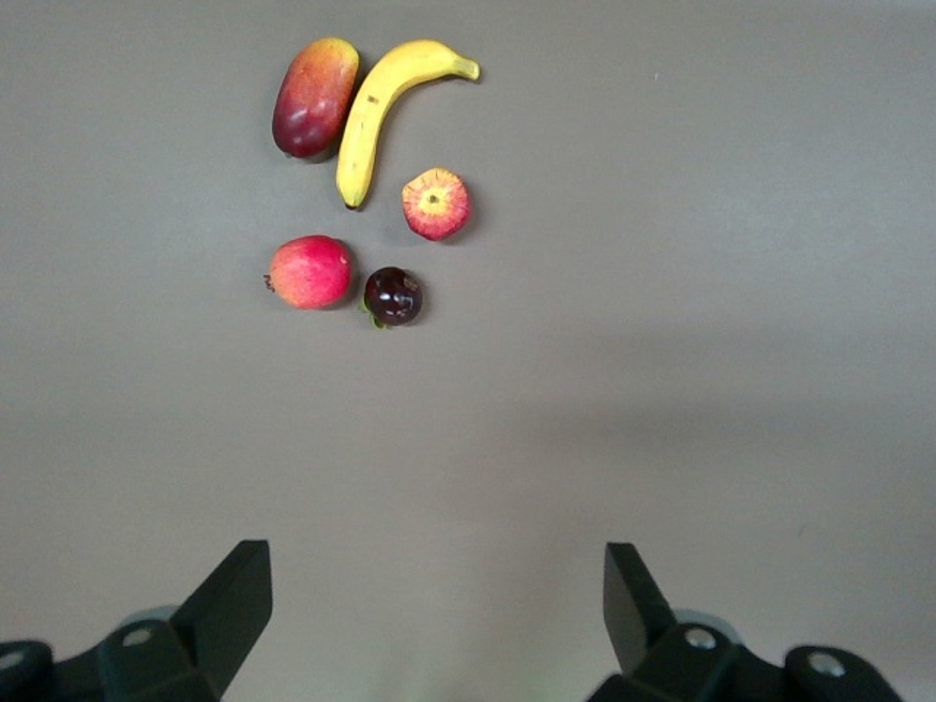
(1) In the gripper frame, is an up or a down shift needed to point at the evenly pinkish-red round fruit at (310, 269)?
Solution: The gripper should go up.
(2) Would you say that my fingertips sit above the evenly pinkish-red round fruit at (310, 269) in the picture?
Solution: No.
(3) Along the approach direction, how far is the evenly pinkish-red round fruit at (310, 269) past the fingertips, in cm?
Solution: 40.1 cm forward.
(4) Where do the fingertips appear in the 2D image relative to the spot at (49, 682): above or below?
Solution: In the 2D image, the fingertips are above the spot at (49, 682).
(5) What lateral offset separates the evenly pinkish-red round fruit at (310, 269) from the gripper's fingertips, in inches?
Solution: Maybe 5.9 in to the left.
